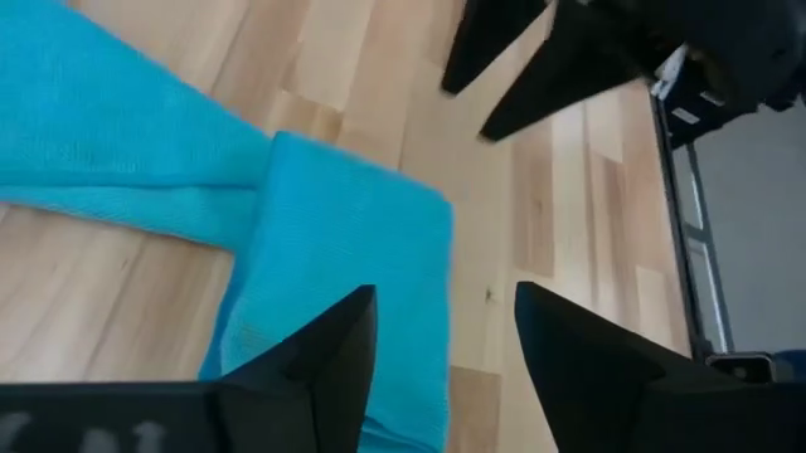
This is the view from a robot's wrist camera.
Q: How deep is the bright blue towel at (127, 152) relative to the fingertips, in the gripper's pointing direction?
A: 10.4 centimetres along the approach axis.
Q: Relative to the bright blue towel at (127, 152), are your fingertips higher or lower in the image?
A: The fingertips are lower in the image.
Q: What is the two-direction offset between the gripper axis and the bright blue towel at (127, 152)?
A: You'd move 14.9 centimetres to the left and 2.3 centimetres up.
